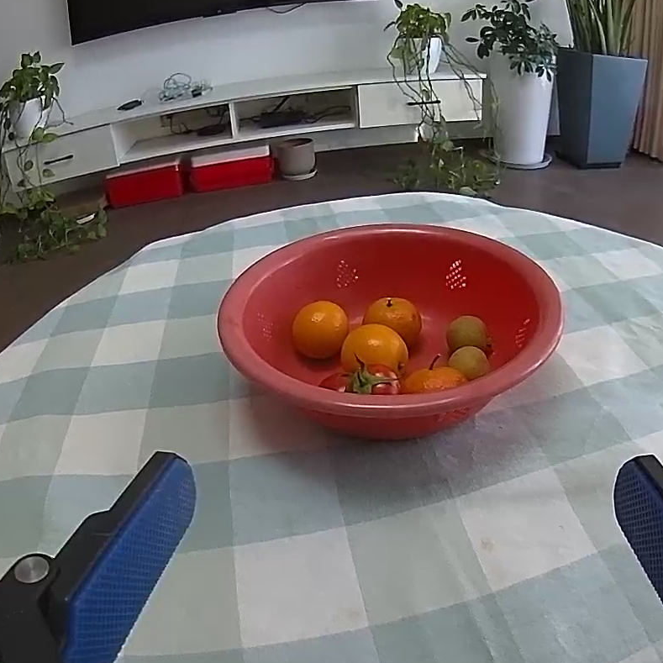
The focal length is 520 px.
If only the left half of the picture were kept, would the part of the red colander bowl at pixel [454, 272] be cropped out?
Yes

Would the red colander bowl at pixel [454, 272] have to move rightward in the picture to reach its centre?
No

